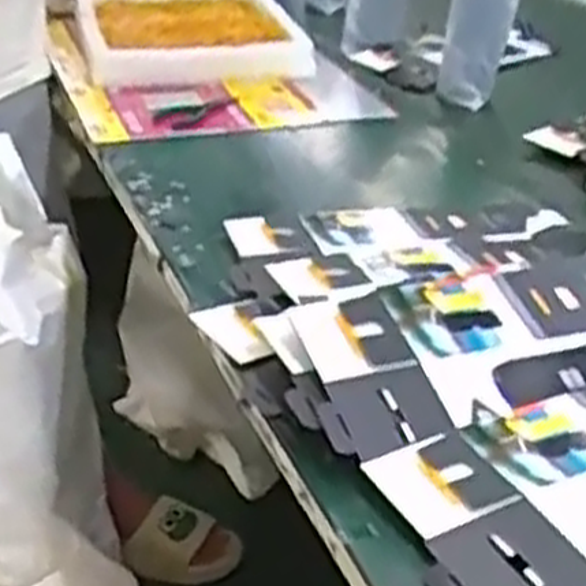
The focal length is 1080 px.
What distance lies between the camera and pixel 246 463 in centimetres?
180.0

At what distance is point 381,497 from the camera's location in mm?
649

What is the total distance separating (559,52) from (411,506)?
1.147m

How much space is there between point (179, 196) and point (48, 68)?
0.437m

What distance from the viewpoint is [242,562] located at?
1723mm

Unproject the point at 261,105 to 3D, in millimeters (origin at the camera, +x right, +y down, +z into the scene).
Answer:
(-39, -234, 1381)

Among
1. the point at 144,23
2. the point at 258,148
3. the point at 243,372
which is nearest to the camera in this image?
the point at 243,372

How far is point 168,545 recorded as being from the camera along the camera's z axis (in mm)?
1669

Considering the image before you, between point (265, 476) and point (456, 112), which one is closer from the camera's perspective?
point (456, 112)

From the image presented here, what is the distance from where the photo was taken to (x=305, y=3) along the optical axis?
1.949 metres

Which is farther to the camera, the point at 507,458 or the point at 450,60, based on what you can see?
the point at 450,60

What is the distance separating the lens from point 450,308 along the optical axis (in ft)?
2.566

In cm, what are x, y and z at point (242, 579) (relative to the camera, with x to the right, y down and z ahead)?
(-8.0, 45.4, 168.4)

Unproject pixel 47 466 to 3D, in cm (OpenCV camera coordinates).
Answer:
(-29.2, 20.6, 127.0)

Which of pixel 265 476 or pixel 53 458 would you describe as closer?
pixel 53 458

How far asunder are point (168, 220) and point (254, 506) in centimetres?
83.8

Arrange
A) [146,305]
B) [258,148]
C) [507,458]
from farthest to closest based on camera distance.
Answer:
[146,305] > [258,148] > [507,458]

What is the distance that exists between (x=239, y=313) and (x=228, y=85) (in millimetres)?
664

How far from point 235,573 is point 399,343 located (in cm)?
105.8

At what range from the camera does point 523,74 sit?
1.632 m

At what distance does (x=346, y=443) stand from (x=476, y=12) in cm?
89.0

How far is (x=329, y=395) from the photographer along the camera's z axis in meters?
0.704

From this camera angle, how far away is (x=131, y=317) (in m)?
1.908
